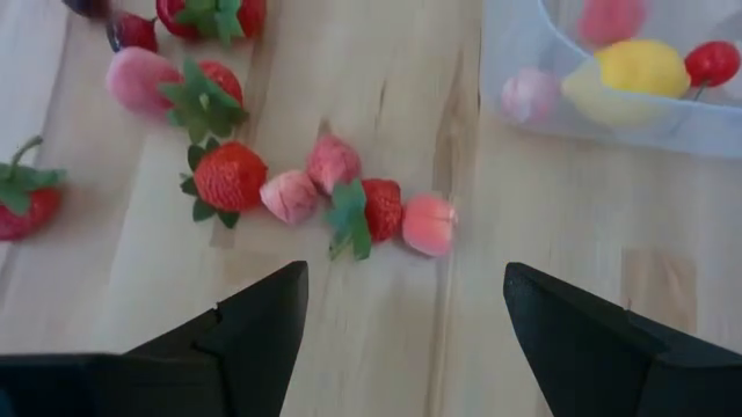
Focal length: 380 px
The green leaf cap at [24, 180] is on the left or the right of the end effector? Left, as far as I can tell.
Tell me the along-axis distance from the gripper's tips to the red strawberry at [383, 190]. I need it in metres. Something like 0.071 m.
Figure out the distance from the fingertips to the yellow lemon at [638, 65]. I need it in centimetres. Distance is 16.4 cm.
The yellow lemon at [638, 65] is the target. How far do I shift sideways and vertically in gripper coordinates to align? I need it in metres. The gripper should go 0.117 m to the right and 0.061 m up.
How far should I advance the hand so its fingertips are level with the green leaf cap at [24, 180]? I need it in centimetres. About 6.5 cm along the axis.
